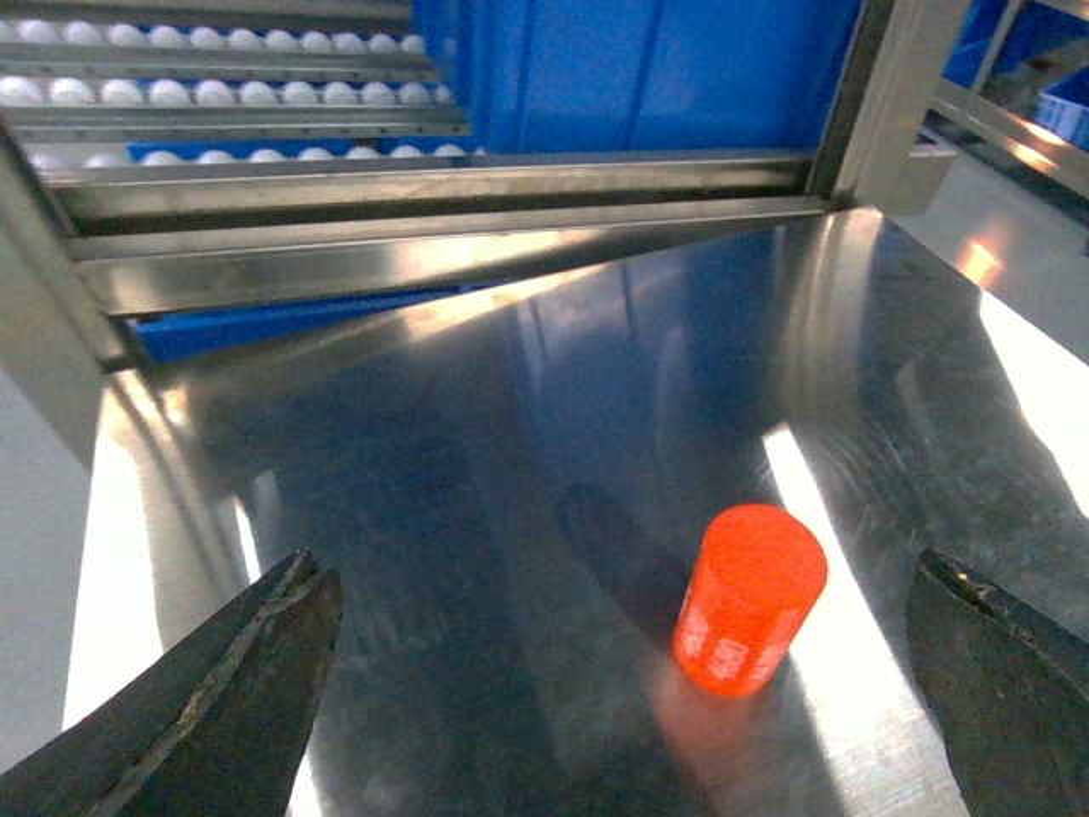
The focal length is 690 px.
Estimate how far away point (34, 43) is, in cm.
65.1
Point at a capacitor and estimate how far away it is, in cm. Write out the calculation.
Position in the image: (747, 596)
Edge pixels: (692, 569), (796, 630)
Size in the image = √((796 − 692)² + (630 − 569)²) = 121 px
Real size ≈ 4.4 cm
Distance from the camera = focal length × real size / size in the image = 690 × 4.4 / 121 = 25.1 cm
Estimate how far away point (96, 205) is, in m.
0.435
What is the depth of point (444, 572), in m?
0.346
